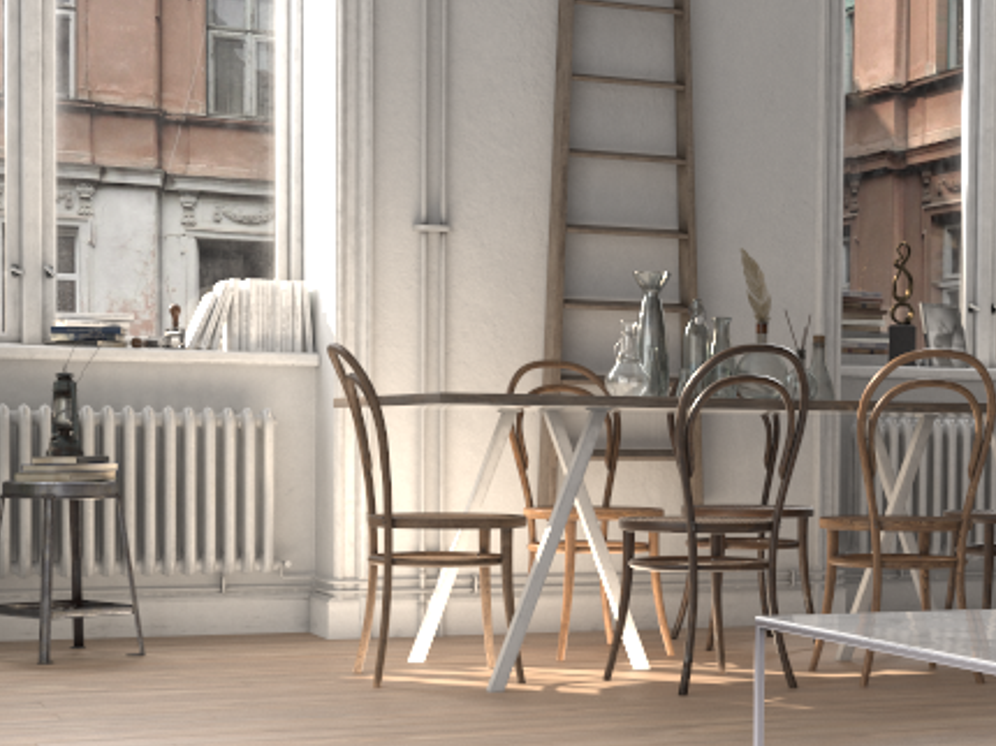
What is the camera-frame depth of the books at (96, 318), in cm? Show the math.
Edges: (56, 319), (134, 319)
Real span across the view ≈ 25.3 cm
Span in pixels = 134 - 56 = 78 px
Focal length ≈ 2050 px
Distance from the camera = focal length × real span / span in pixels = 2050 × 25.3 / 78 = 664.9 cm
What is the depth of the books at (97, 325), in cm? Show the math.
Edges: (53, 325), (132, 327)
Real span across the view ≈ 25.7 cm
Span in pixels = √((132 - 53)² + (327 - 325)²) = 79 px
Distance from the camera = focal length × real span / span in pixels = 2050 × 25.7 / 79 = 666.9 cm
